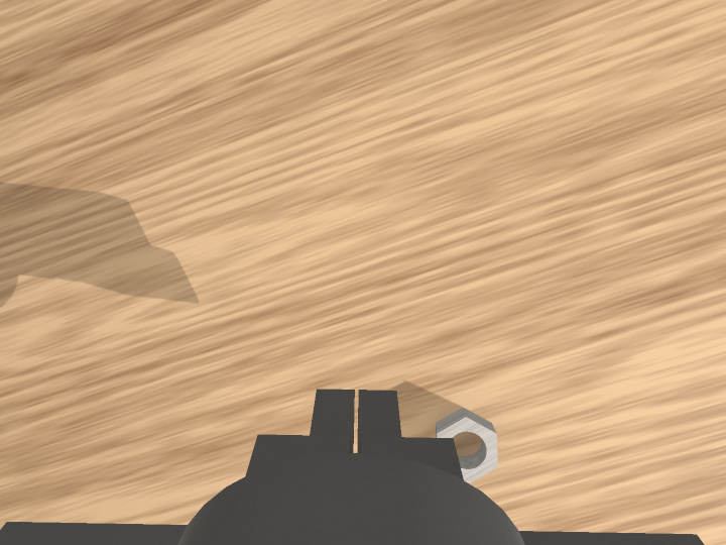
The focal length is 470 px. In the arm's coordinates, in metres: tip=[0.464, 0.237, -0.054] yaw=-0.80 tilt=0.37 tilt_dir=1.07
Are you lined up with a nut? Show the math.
Nut: pixel (486, 449)
Going straight down, the gripper lands at: (369, 373)
Offset right in the picture ~ 0.040 m
Offset up in the picture ~ -0.021 m
Picture right, in the arm's axes = (cos(yaw), sin(yaw)) = (cos(-0.80), sin(-0.80)) = (0.697, -0.717)
Picture up, in the arm's axes = (-sin(yaw), cos(yaw)) = (0.717, 0.697)
Move = offset right * picture right + offset up * picture up = 0.040 * (0.697, -0.717) + (-0.021) * (0.717, 0.697) = (0.013, -0.043) m
Goal = tip + move = (0.464, 0.237) + (0.013, -0.043) = (0.477, 0.194) m
Distance to move = sqrt(0.013**2 + (-0.043)**2) = 0.045 m
Lined up (within 0.02 m)? 0.045 >= 0.02, so no
